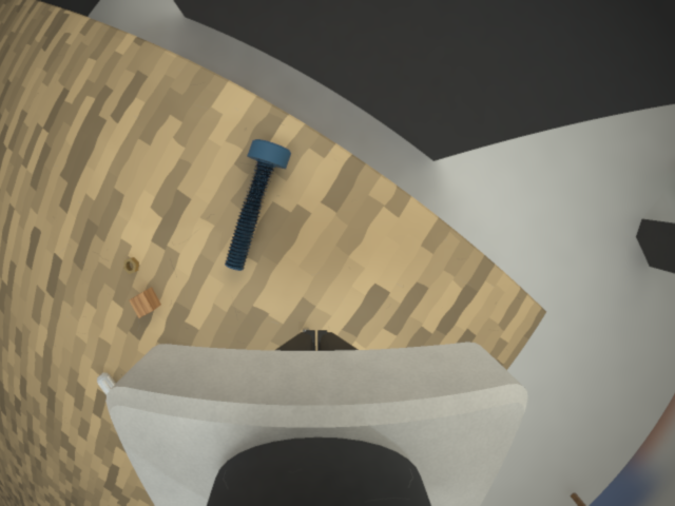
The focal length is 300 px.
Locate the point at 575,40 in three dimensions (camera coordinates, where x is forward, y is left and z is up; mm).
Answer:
(233, -308, 268)

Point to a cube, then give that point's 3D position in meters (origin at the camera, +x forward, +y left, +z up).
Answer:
(145, 303), at (0.214, 0.159, -0.042)

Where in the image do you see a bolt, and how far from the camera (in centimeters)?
(252, 205), 20.8 centimeters

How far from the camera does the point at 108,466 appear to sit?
0.855 feet

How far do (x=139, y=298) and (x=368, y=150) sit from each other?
35.54 inches

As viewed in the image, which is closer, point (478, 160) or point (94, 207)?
point (94, 207)

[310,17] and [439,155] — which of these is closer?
[310,17]

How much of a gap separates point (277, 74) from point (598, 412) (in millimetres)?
2810

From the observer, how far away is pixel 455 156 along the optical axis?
1.01m

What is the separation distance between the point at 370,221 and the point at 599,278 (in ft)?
5.50

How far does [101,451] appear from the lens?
25.5 cm

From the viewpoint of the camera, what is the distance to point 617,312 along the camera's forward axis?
125.5 centimetres

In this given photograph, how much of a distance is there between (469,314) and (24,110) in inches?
20.76

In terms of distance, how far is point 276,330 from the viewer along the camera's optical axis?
0.25 metres

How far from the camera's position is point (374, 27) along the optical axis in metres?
0.48

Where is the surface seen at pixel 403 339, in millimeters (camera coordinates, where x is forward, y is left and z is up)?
(259, -59, -77)

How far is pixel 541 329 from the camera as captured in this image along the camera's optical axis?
1.19 meters

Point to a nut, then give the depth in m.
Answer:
(129, 268), 0.222 m

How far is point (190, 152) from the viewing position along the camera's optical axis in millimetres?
215
